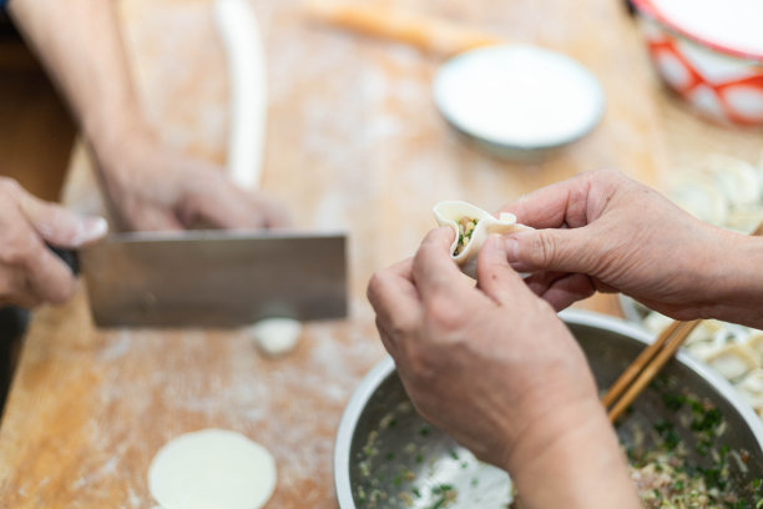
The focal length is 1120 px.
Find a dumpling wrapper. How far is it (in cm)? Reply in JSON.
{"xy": [479, 231], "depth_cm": 69.1}
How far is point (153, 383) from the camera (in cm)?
89.0
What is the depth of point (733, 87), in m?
1.141
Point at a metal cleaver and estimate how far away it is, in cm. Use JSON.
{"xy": [213, 278], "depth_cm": 90.4}
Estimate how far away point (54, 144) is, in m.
1.366
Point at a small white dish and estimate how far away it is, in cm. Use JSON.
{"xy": [518, 99], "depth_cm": 112.5}
